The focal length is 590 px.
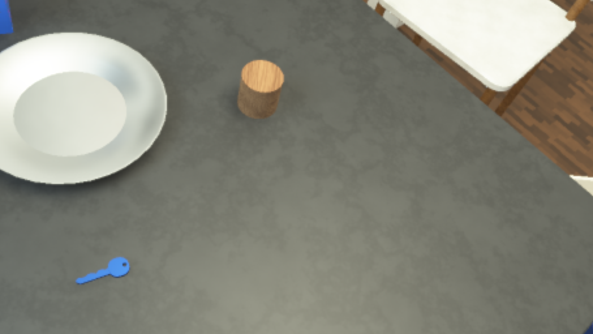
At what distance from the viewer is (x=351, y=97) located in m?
0.729

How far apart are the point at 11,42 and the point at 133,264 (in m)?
0.321

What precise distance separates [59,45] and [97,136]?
0.424ft

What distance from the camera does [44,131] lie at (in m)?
0.616

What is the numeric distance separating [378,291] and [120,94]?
357 millimetres

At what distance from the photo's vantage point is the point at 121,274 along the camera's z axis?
54.6cm

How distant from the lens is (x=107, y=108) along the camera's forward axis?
2.123ft

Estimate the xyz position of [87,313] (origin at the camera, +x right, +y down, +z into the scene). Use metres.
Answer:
(-0.189, 0.133, 0.524)

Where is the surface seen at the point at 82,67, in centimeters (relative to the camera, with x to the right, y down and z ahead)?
(-24.6, -11.4, 67.0)

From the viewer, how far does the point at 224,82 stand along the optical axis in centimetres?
70.4

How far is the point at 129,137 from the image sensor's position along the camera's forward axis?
62.4 cm

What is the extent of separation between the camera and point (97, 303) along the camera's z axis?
53.0 cm

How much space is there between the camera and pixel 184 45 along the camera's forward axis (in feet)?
2.383
